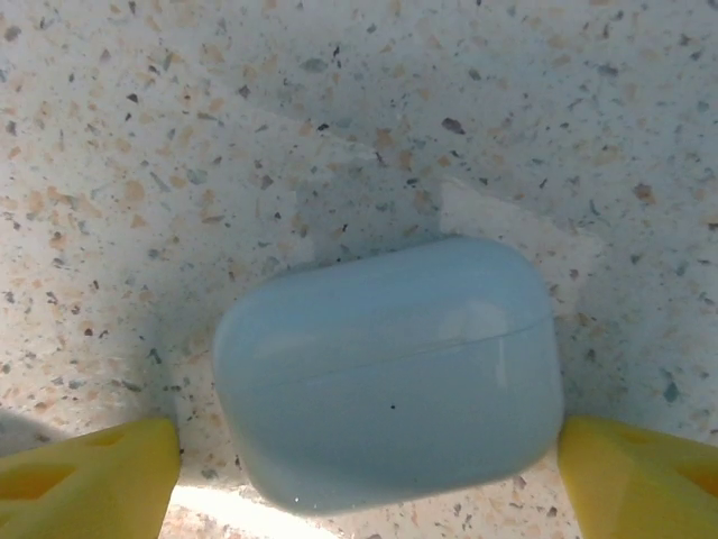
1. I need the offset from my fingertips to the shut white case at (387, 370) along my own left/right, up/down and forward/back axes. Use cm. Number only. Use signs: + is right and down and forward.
0.3, -2.4, -0.8
